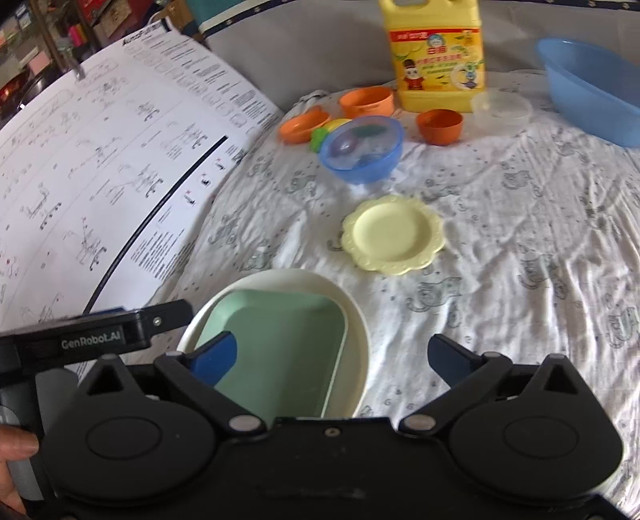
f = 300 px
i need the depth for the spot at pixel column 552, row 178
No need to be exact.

Looks like 0.28 metres.

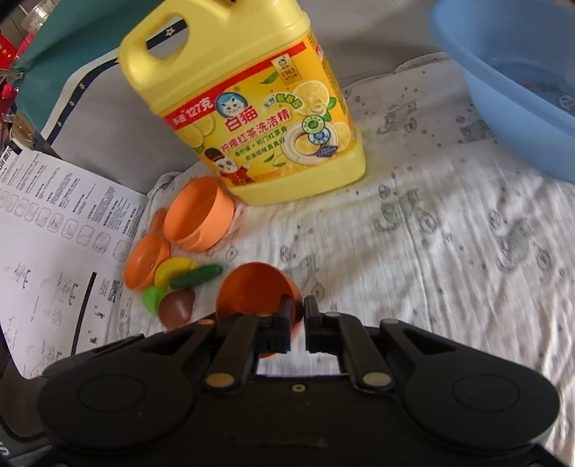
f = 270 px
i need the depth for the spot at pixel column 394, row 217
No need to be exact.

Looks like 0.21 metres.

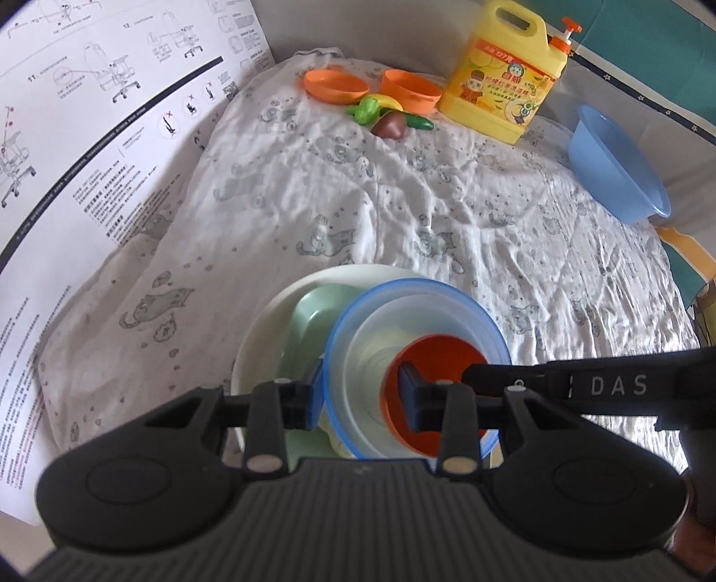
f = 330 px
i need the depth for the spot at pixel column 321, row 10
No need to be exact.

Looks like 0.46 metres.

